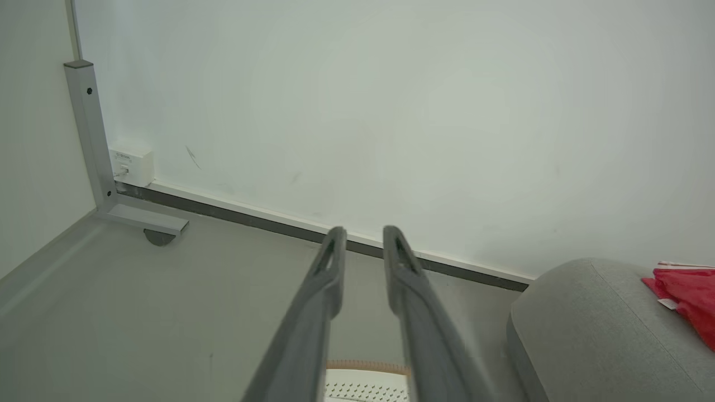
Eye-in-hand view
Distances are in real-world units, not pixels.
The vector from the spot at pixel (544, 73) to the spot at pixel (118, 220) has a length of 0.988 m.
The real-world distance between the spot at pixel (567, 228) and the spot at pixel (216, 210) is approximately 1.012 m.
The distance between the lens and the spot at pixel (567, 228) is 0.779 m.
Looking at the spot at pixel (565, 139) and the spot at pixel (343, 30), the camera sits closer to the spot at pixel (343, 30).
